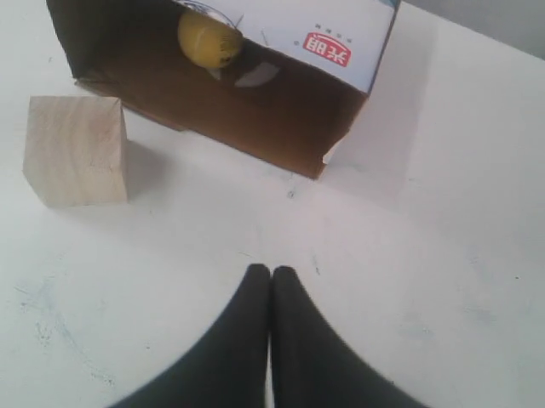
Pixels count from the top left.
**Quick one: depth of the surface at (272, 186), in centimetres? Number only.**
38.3

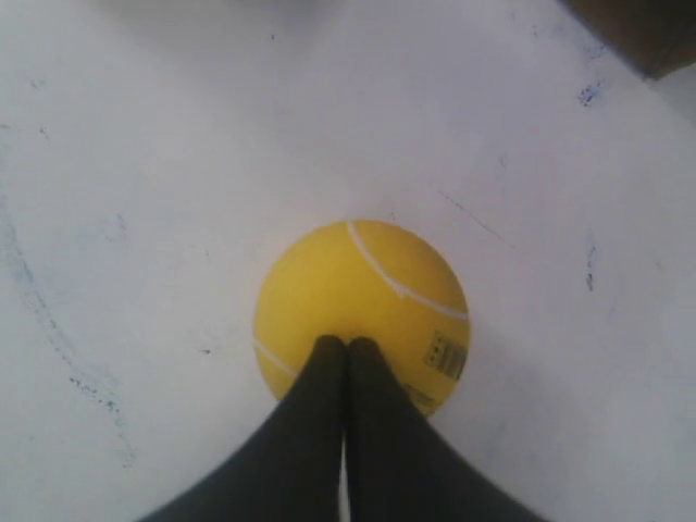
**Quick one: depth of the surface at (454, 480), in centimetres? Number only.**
6.8

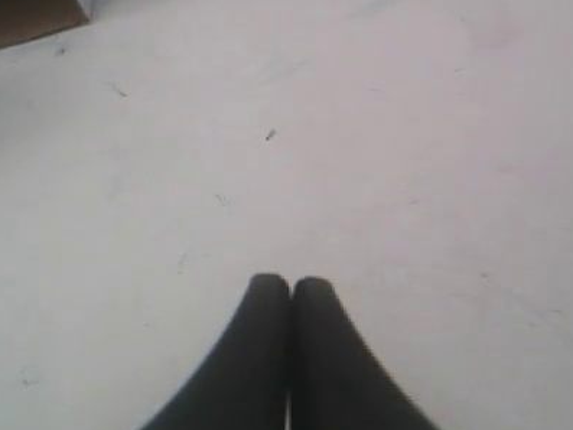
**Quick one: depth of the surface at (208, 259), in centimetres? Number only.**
30.6

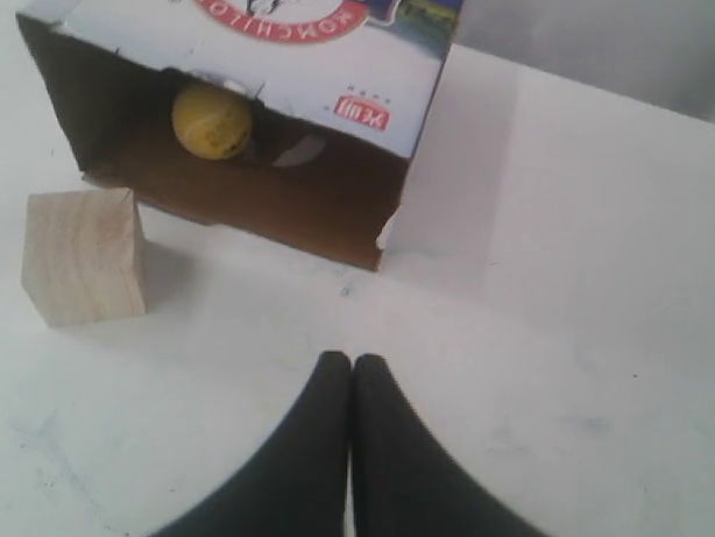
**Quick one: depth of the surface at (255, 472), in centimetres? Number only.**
7.5

